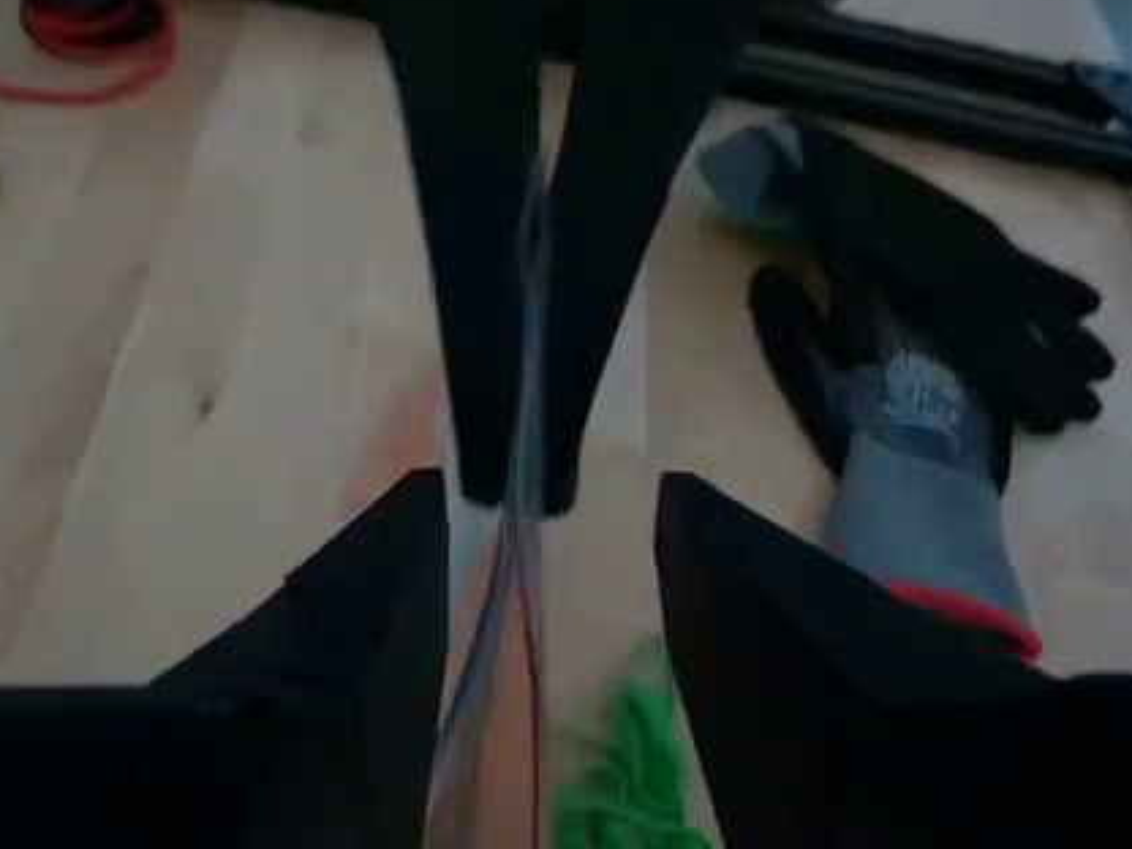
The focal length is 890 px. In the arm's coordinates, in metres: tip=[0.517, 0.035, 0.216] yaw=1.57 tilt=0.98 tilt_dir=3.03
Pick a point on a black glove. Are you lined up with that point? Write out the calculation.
Black glove: at (910, 248)
Spot straight below the gripper: (550, 512)
Offset right in the picture ~ 0.220 m
Offset up in the picture ~ 0.223 m
Picture right, in the arm's axes = (cos(yaw), sin(yaw)) = (cos(1.57), sin(1.57)) = (0.001, 1.000)
Picture up, in the arm's axes = (-sin(yaw), cos(yaw)) = (-1.000, 0.001)
Move = offset right * picture right + offset up * picture up = 0.220 * (0.001, 1.000) + 0.223 * (-1.000, 0.001) = (-0.223, 0.220) m
Goal = tip + move = (0.517, 0.035) + (-0.223, 0.220) = (0.294, 0.255) m
Distance to move = sqrt((-0.223)**2 + 0.220**2) = 0.313 m
Lined up (within 0.02 m)? 0.313 >= 0.02, so no
